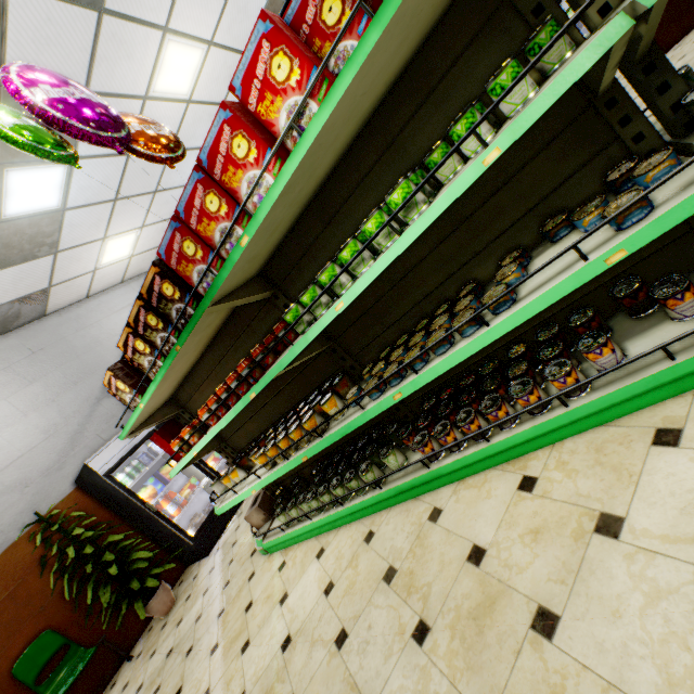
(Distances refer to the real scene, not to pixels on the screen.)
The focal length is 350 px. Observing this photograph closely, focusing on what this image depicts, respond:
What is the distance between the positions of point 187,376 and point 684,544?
363cm

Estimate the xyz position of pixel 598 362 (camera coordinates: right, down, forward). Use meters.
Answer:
(1.23, 0.08, 1.70)

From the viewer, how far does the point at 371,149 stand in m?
1.94

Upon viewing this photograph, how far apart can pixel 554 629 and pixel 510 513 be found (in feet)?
1.74

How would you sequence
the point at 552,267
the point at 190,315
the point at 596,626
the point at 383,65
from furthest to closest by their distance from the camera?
1. the point at 190,315
2. the point at 552,267
3. the point at 383,65
4. the point at 596,626

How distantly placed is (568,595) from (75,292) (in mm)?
8514

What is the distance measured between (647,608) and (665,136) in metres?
2.03

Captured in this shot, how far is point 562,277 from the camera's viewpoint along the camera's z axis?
145 centimetres

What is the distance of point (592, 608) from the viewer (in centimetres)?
121

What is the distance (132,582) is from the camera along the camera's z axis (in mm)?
4668

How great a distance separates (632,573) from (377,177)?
2096mm

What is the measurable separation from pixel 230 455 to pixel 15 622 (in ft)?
12.2

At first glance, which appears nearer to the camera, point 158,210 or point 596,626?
point 596,626

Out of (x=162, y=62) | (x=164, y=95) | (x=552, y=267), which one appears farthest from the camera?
(x=164, y=95)

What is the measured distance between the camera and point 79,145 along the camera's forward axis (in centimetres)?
448

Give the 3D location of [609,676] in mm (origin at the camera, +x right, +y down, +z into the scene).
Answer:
(804, 1006, 1061)

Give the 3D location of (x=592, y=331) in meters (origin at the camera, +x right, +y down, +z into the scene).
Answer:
(1.24, -0.08, 1.75)

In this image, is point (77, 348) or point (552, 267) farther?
point (77, 348)

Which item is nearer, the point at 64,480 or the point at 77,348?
the point at 64,480

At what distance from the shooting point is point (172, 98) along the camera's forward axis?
5.13 meters

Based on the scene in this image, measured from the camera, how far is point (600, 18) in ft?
4.64

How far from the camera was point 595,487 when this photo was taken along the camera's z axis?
151 centimetres

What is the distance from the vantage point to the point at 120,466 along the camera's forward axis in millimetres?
5852
